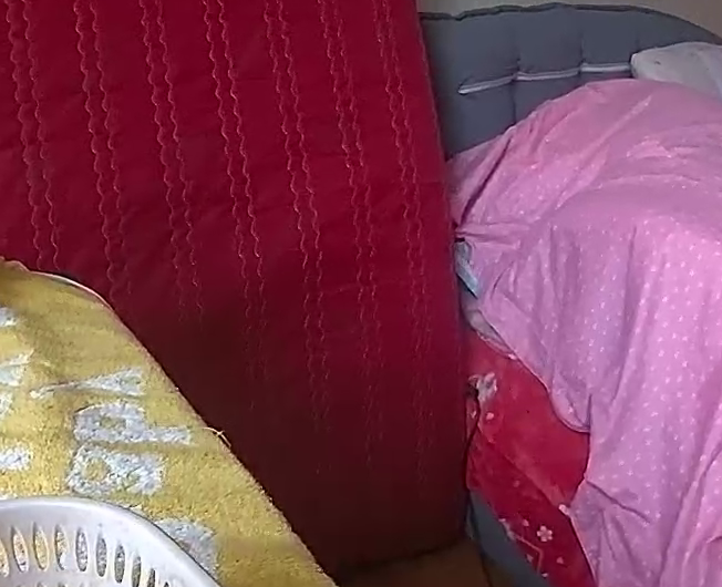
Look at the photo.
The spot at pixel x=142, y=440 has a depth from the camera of 34.9 centimetres.
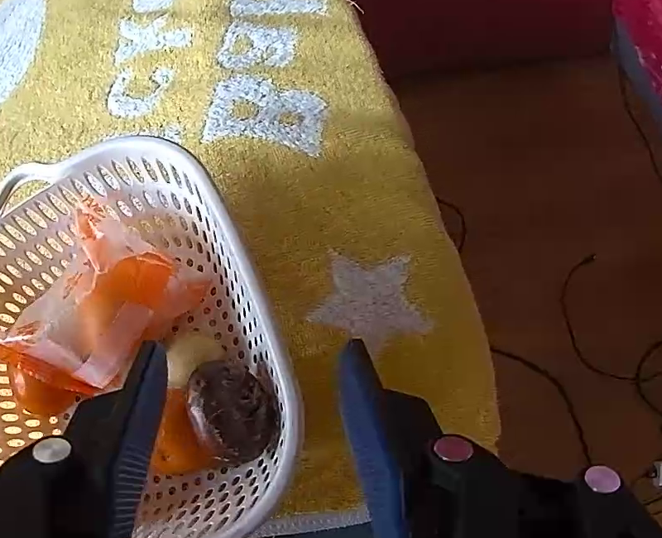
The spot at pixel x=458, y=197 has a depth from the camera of 99.6 centimetres.
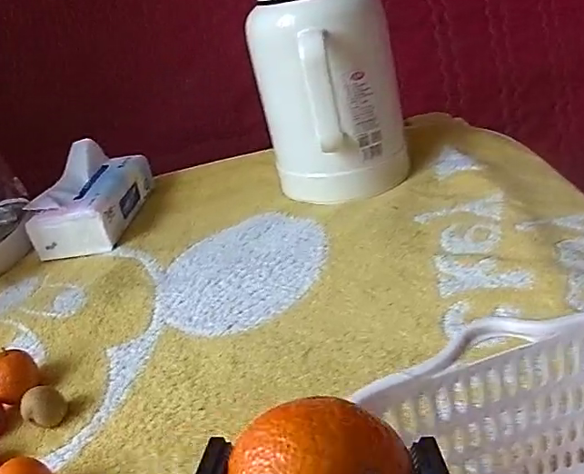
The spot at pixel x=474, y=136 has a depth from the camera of 56.0 centimetres.
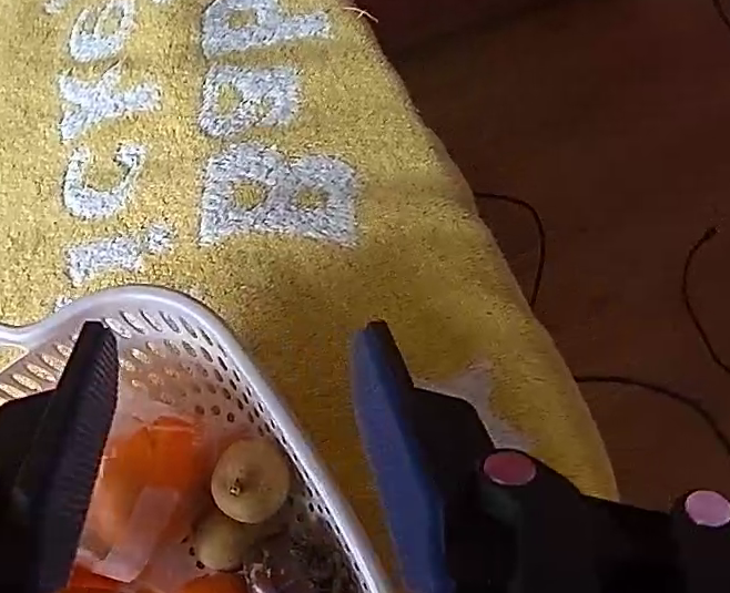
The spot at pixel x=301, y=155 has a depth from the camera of 29.2 centimetres.
